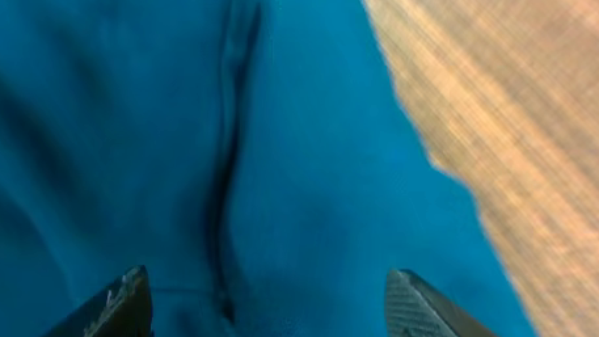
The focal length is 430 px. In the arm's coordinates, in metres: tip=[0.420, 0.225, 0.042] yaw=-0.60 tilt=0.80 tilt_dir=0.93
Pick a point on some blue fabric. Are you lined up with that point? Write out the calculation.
Blue fabric: pixel (131, 112)
Where the gripper would land if lowered vertically: (271, 291)
Offset right in the picture ≈ -0.055 m
Offset up in the picture ≈ 0.064 m
Picture right, in the arm's axes = (cos(yaw), sin(yaw)) = (cos(-0.60), sin(-0.60)) = (0.825, -0.565)
Picture up, in the arm's axes = (-sin(yaw), cos(yaw)) = (0.565, 0.825)
Move = offset right * picture right + offset up * picture up = -0.055 * (0.825, -0.565) + 0.064 * (0.565, 0.825) = (-0.009, 0.084) m
New position = tip + move = (0.420, 0.225) + (-0.009, 0.084) = (0.411, 0.309) m
Distance to move = sqrt((-0.009)^2 + 0.084^2) = 0.084 m
Lined up (within 0.02 m)? 0.084 >= 0.02, so no
